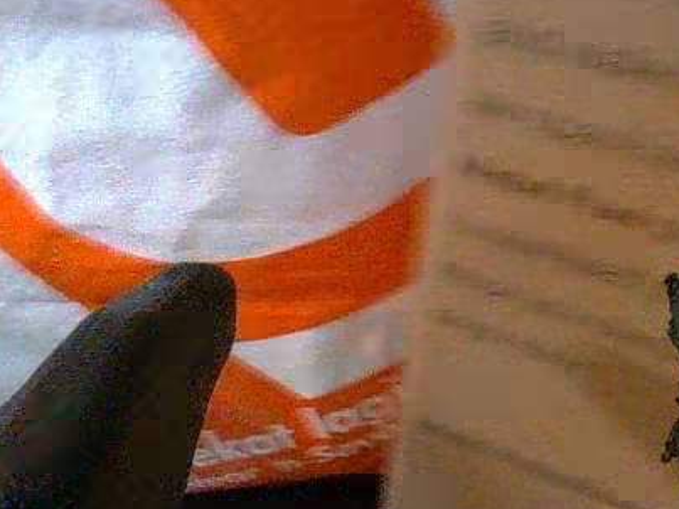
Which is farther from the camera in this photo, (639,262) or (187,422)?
(639,262)

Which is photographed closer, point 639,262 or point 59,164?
point 639,262

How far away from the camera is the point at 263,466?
0.876 ft

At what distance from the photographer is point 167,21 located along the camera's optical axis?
0.155 meters

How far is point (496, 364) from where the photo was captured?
0.506 ft

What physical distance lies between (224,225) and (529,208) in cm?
9.6

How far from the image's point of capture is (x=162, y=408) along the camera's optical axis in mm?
76

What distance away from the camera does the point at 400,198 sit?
177 mm

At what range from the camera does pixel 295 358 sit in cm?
22.8

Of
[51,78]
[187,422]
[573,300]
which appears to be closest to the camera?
[187,422]

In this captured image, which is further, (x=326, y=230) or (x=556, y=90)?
(x=326, y=230)

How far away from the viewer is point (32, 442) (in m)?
0.064

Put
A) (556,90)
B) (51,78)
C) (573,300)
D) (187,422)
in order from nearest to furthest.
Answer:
(187,422) → (556,90) → (573,300) → (51,78)

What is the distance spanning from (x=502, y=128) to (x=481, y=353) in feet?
0.194

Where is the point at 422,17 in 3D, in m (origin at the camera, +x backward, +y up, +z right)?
(-0.148, 0.052, 0.018)

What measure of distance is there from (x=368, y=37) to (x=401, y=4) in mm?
12

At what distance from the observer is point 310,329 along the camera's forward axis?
220 millimetres

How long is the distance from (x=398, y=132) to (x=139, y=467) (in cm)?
11.1

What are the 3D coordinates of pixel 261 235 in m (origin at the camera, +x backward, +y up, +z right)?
(-0.195, 0.006, -0.021)

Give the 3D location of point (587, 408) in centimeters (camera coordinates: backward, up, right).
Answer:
(-14.8, -3.4, 5.5)

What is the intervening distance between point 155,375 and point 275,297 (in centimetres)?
13.5

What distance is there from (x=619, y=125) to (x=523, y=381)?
7.0 cm

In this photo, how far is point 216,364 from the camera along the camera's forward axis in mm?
96
